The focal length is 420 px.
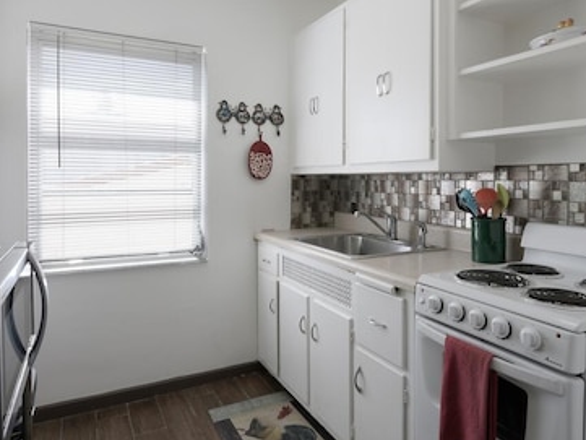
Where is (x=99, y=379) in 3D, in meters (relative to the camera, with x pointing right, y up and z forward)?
(-1.08, -0.87, 2.46)

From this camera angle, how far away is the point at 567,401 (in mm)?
1118

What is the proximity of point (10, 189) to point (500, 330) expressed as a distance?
2299 millimetres

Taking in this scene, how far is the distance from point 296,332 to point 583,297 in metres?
1.46

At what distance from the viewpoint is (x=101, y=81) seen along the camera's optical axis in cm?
232

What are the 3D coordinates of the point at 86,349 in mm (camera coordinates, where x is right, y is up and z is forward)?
(-1144, -705, 2419)

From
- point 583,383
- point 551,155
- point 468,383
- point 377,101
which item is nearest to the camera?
point 583,383

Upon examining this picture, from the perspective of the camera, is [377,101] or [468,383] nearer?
[468,383]

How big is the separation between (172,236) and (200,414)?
39.6 inches

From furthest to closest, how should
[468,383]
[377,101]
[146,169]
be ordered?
1. [146,169]
2. [377,101]
3. [468,383]

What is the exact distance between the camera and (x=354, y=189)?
300 centimetres

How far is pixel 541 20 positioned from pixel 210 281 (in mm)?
2231

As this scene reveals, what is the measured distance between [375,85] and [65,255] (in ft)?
6.27

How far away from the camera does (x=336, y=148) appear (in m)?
2.45

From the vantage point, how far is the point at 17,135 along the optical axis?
7.06 ft

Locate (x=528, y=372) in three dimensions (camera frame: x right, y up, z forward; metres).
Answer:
(0.62, -0.40, 1.18)

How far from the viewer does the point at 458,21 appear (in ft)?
5.80

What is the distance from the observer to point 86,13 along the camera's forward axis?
2.22 m

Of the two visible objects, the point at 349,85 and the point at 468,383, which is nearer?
the point at 468,383

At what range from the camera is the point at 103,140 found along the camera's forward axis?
7.76ft

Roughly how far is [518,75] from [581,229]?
676 mm

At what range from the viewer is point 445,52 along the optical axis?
177 cm

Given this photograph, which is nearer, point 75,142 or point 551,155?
point 551,155
